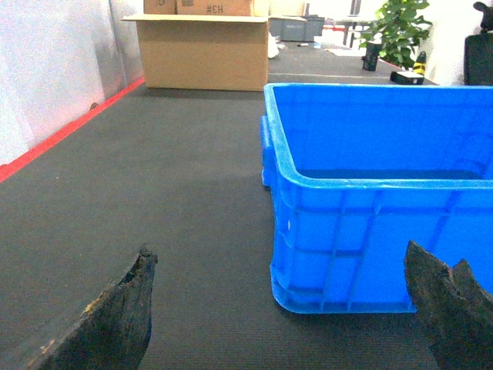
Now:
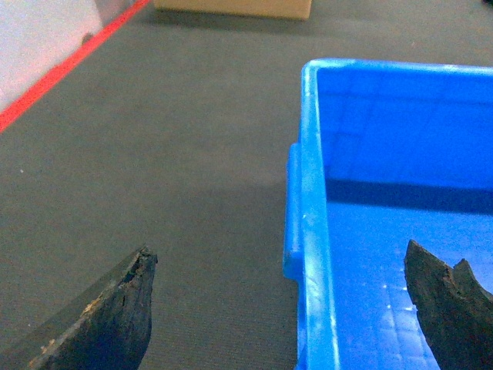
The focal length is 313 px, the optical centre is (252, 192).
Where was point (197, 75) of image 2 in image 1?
[186, 123]
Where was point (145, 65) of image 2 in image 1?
[144, 119]
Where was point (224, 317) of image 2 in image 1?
[224, 240]
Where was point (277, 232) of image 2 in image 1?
[256, 199]
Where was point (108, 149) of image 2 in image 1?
[124, 164]
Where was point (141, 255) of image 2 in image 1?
on the gripper
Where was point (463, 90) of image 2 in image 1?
[359, 97]
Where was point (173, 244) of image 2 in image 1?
[182, 208]
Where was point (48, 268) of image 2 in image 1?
[90, 225]
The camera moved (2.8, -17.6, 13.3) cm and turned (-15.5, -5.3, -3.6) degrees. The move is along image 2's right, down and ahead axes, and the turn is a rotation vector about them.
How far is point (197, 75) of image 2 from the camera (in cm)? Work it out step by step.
In image 1: (186, 123)
Lens distortion: small
Without the rotation = (186, 123) rotated by (15.5, 5.3, 3.6) degrees = (218, 24)
Shift in y = 24 - 75 = -51 px
Pixels from centre = 24 - 192 = -168 px
Depth = (focal length · move down - pixels from centre · move ahead) / shift = (313 · (-17.6) - (-168) · 13.3) / (-51) = (-5508.8 - (-2234.4)) / (-51) = -3274.4 / (-51) = 64.2 cm
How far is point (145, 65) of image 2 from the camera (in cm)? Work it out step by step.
In image 1: (144, 119)
Lens distortion: small
Without the rotation = (144, 119) rotated by (15.5, 5.3, 3.6) degrees = (174, 18)
Shift in y = 18 - 65 = -47 px
Pixels from centre = 18 - 192 = -174 px
Depth = (focal length · move down - pixels from centre · move ahead) / shift = (313 · (-17.6) - (-174) · 13.3) / (-47) = (-5508.8 - (-2314.2)) / (-47) = -3194.6 / (-47) = 68.0 cm
